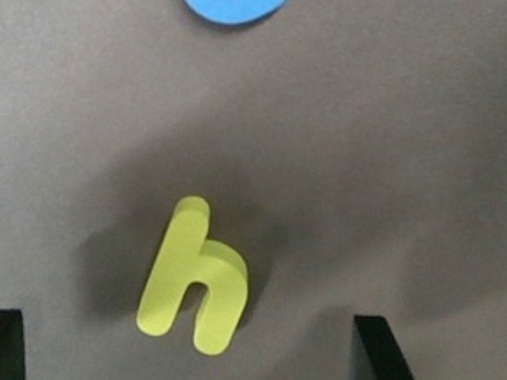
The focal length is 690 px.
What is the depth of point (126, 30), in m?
0.153
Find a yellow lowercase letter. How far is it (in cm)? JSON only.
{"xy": [195, 274], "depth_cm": 15.8}
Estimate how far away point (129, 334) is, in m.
0.170
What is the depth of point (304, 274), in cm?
16.6
